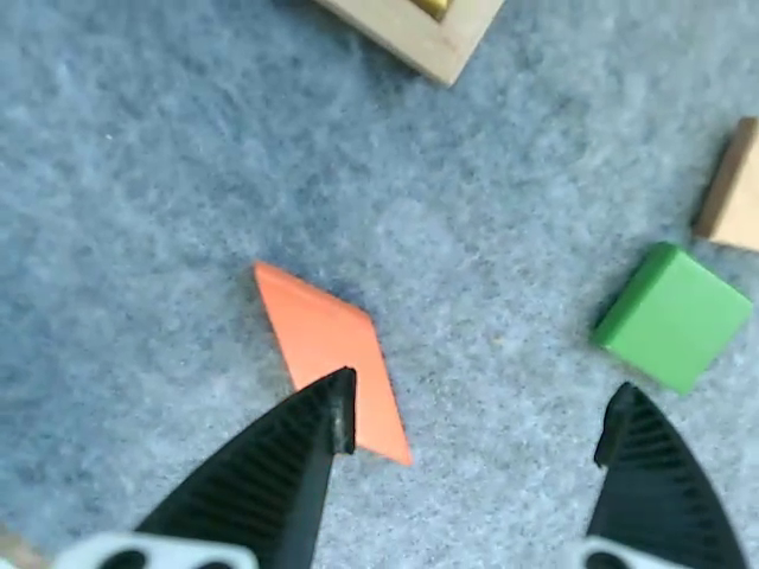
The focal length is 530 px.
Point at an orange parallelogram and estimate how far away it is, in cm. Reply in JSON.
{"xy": [325, 345], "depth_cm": 14.1}
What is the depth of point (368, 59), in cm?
13.1
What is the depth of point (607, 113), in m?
0.14
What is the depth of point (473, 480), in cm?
17.2
